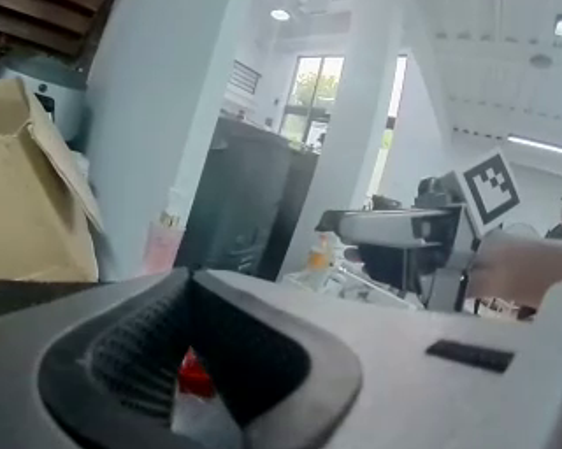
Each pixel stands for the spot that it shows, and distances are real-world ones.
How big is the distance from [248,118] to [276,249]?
2.582ft

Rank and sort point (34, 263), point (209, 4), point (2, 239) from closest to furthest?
point (2, 239) → point (34, 263) → point (209, 4)

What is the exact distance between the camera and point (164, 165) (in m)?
0.836

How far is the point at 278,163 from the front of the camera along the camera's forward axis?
1283mm

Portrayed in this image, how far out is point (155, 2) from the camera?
0.984 metres

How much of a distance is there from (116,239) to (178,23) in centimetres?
100.7

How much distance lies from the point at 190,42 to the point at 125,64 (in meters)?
0.728

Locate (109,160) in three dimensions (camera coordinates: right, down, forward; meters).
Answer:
(-0.885, -0.303, 1.161)

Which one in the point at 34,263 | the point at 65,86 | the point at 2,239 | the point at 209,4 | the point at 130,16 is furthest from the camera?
the point at 130,16

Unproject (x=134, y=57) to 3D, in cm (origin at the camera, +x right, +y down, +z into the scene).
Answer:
(-76.4, -90.0, 108.2)

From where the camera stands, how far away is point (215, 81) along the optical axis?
0.746 metres

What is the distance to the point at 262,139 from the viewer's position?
110.6cm

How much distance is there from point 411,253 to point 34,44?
8.549 feet

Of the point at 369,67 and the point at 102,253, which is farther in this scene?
the point at 369,67

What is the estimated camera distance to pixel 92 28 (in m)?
1.328

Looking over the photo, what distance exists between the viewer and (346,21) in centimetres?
141.5

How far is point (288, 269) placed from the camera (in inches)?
62.59

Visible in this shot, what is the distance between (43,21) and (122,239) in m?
1.889

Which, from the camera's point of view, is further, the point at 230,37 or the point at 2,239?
the point at 230,37

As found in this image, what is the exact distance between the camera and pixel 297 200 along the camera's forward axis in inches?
61.47

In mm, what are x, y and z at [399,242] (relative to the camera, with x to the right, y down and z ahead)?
(109, 20, 258)

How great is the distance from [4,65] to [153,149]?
0.934 metres

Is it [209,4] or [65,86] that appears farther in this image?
[65,86]
